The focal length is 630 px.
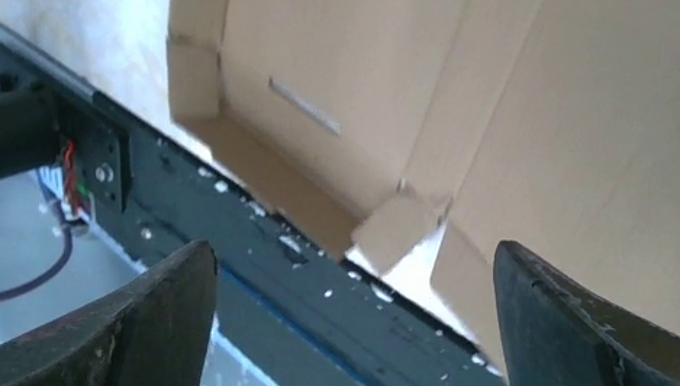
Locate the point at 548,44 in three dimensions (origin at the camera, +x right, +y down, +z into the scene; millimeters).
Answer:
(75, -53, 219)

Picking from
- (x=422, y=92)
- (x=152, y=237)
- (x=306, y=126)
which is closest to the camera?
(x=422, y=92)

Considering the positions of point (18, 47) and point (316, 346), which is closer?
point (316, 346)

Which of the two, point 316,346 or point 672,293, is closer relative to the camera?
point 672,293

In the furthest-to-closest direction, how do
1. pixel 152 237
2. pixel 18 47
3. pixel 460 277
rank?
pixel 18 47, pixel 152 237, pixel 460 277

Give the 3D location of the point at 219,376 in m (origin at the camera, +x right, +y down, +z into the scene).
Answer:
(-0.086, 0.132, 0.463)

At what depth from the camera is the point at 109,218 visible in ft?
1.627

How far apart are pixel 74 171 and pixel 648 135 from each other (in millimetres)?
430

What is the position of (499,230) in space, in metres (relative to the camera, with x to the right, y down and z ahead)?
(0.067, 0.015, 0.261)

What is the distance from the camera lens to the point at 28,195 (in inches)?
23.98

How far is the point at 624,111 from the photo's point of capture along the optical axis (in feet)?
0.685

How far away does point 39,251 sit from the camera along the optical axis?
63.8 cm

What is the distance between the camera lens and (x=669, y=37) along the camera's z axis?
191 mm

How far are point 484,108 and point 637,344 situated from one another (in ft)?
0.562

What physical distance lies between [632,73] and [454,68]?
0.070 metres

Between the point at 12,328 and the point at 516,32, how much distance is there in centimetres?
76.6

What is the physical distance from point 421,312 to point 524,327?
191 mm

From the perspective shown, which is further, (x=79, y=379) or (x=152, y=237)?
(x=152, y=237)

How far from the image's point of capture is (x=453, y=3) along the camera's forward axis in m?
0.239

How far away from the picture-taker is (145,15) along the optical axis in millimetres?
383

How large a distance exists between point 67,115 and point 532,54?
0.372m

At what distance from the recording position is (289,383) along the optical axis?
1.320ft

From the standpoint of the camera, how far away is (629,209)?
0.219 m
